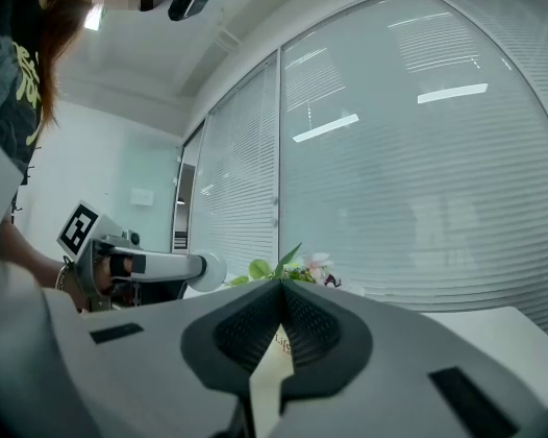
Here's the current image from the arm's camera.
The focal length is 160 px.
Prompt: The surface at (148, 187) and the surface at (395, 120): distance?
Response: 2571 millimetres

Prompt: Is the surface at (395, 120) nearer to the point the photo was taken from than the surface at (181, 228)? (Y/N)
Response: Y

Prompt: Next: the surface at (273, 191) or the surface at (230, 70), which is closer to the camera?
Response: the surface at (273, 191)

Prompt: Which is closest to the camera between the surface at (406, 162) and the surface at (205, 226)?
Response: the surface at (406, 162)

